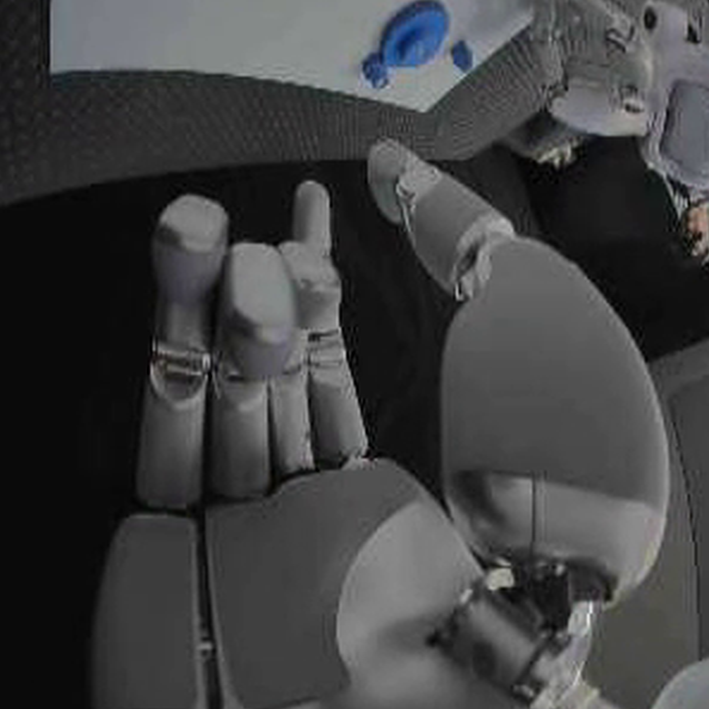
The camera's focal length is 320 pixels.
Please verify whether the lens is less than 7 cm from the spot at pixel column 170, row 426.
no
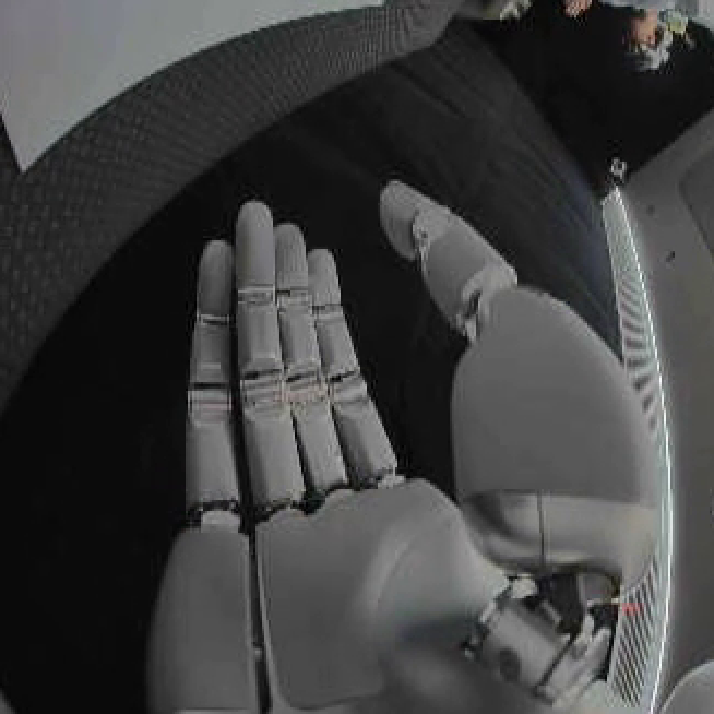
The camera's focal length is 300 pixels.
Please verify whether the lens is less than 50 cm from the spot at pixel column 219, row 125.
yes
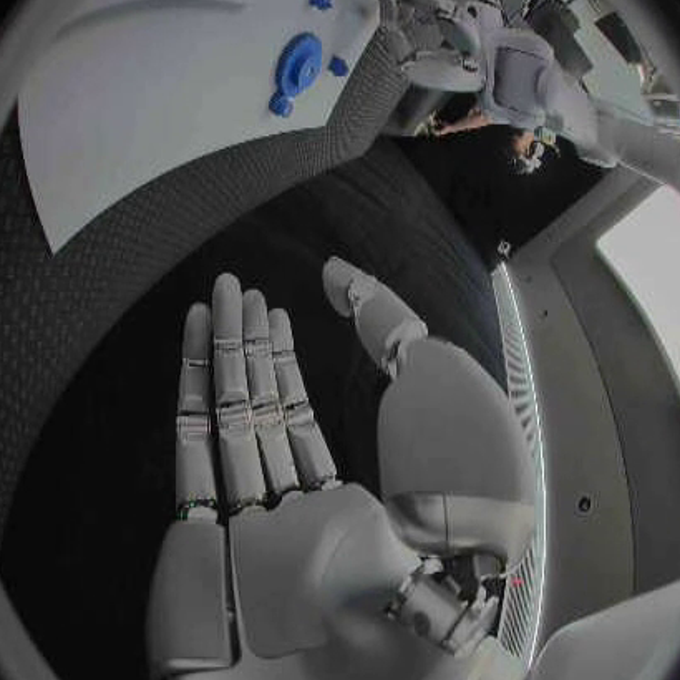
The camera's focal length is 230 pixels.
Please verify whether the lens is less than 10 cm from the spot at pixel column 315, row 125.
no
